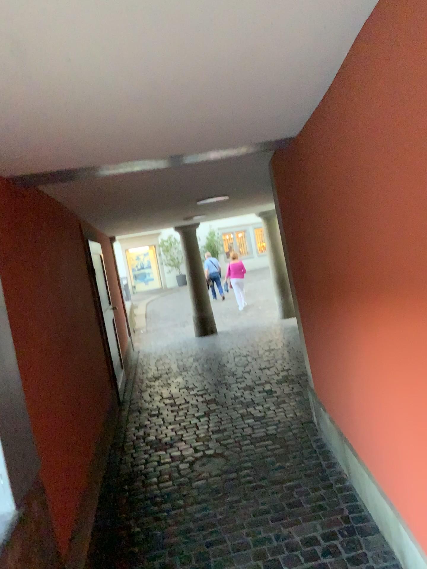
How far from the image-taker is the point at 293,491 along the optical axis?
2.70 m

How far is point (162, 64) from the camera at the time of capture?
1302mm

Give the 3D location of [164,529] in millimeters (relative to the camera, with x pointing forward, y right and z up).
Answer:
(2549, -257, -1348)

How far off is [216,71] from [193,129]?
66cm

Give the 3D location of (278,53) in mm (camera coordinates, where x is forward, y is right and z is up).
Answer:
(1378, 190, 654)

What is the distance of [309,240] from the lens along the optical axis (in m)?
2.65

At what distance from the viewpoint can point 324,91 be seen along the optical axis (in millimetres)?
1777

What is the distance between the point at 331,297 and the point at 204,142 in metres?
1.02

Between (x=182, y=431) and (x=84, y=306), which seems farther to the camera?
(x=84, y=306)

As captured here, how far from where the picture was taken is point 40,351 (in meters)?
2.42

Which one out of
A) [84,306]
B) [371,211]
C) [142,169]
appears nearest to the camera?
[371,211]

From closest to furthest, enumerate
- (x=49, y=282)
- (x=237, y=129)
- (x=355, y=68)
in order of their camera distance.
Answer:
1. (x=355, y=68)
2. (x=237, y=129)
3. (x=49, y=282)

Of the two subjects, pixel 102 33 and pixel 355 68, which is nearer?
pixel 102 33

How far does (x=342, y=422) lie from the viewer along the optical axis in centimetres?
272

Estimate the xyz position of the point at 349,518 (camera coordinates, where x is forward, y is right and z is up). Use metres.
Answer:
(2.37, 0.68, -1.20)

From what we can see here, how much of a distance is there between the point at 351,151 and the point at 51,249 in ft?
7.02

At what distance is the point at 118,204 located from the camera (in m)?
4.59

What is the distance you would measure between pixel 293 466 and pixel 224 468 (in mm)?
450

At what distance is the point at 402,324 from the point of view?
1.49m

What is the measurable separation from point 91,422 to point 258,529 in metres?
1.68

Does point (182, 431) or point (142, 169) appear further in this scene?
point (182, 431)

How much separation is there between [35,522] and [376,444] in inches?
55.6

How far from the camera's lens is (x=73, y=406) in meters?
3.04
